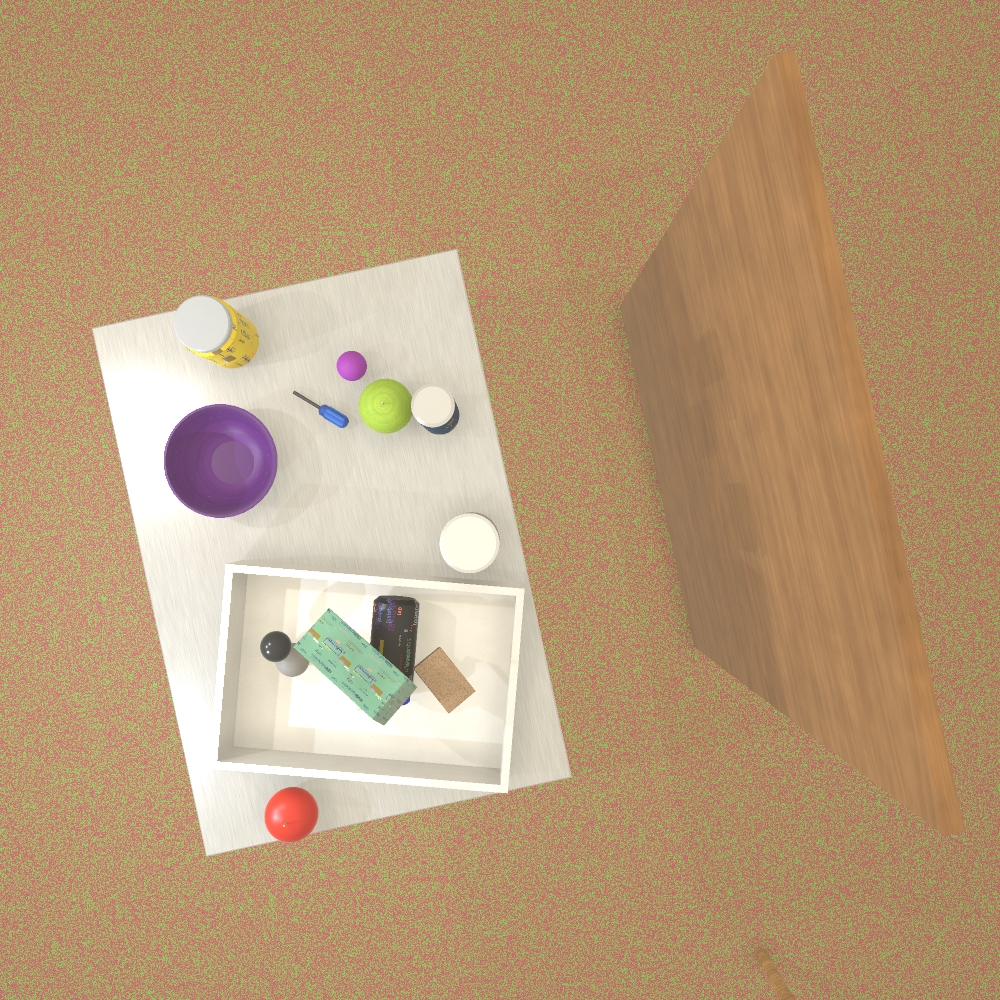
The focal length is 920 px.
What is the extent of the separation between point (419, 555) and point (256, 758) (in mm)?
336

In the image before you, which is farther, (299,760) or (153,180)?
(153,180)

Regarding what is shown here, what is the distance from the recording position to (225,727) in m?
1.20

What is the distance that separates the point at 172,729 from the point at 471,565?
1160mm

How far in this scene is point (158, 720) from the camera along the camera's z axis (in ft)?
6.52

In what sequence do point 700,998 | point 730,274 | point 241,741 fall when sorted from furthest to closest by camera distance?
point 700,998 > point 241,741 > point 730,274

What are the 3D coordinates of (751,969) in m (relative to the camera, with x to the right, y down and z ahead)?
(0.541, 1.009, 1.988)

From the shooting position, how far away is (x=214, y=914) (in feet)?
6.52

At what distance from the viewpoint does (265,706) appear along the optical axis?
4.079 ft

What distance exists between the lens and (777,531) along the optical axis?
119.1 centimetres

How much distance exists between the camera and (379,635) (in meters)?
1.19

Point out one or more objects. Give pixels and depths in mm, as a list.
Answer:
- screwdriver (328, 412): 1230 mm
- bowl (220, 460): 1242 mm

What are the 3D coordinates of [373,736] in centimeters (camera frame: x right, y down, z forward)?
(-17.0, 31.8, 124.3)

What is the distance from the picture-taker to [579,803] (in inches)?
78.29

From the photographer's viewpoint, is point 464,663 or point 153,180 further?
point 153,180

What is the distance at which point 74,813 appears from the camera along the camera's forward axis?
1989mm

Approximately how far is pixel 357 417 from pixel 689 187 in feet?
3.63

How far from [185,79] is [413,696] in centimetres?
149.5
